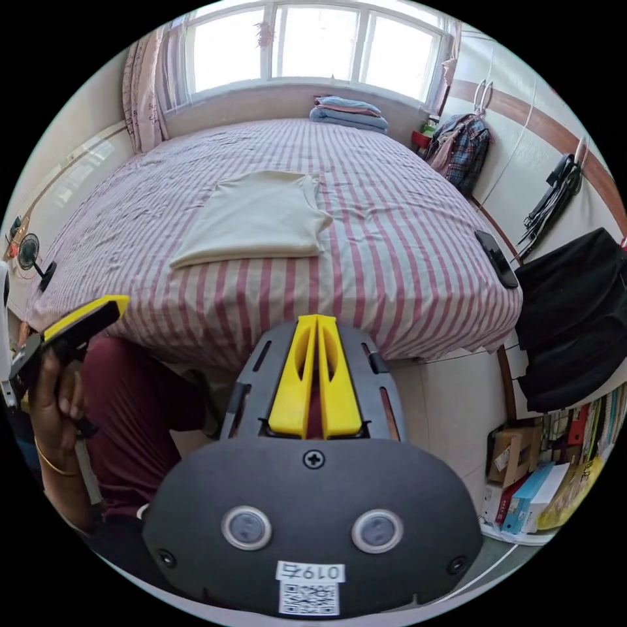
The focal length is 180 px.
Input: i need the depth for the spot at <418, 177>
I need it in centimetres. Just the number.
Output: 57.8
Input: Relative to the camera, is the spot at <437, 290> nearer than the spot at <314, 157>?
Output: Yes.
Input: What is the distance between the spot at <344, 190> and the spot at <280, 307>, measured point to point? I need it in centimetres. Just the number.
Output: 42.1
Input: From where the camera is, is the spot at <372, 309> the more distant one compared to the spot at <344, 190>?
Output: No.
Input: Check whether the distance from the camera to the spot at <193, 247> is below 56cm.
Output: Yes.
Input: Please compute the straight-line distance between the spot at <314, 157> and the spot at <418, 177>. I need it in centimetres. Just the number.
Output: 45.3
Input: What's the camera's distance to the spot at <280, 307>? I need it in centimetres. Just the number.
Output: 30.9
